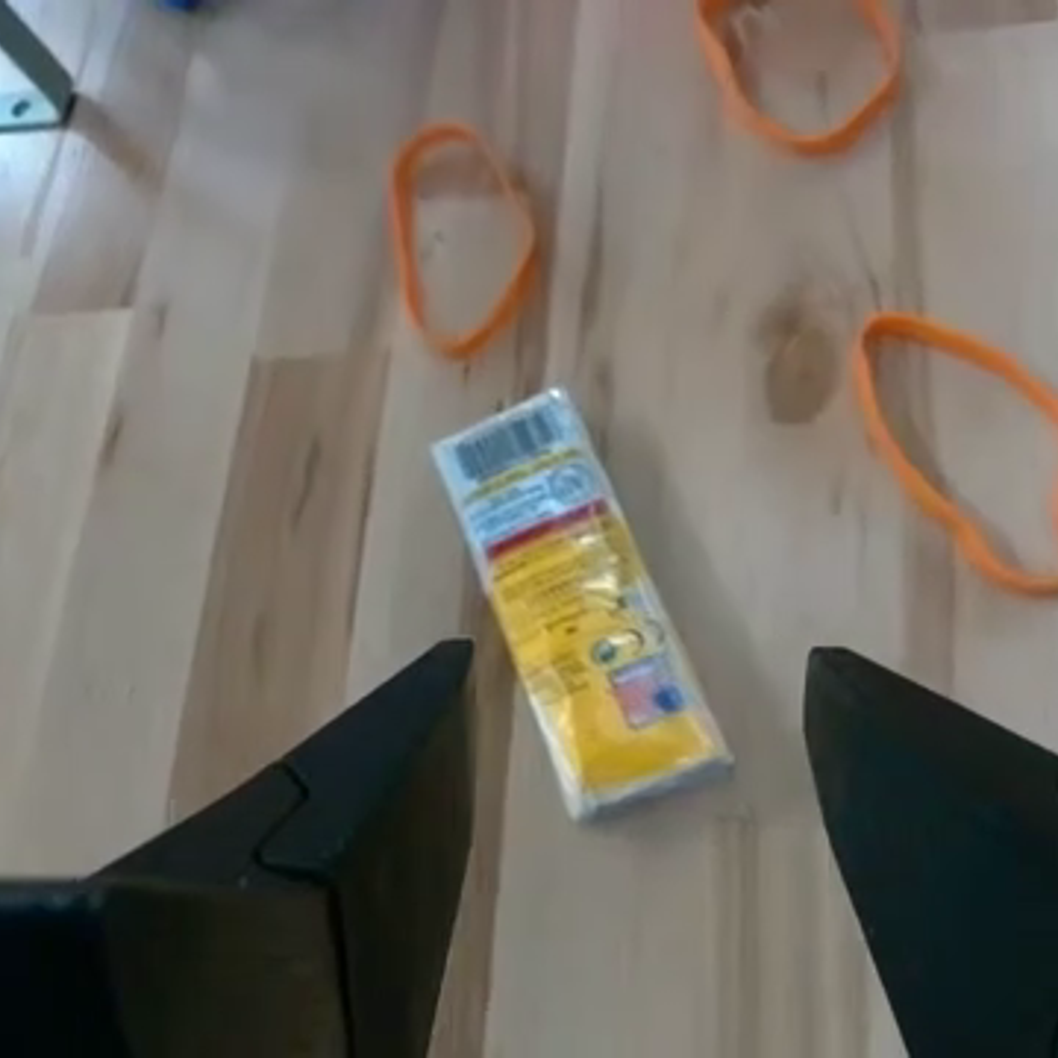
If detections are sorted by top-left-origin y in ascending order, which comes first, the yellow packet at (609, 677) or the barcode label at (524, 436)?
the barcode label
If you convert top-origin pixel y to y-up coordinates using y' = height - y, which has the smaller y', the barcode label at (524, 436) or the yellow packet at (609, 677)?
the yellow packet
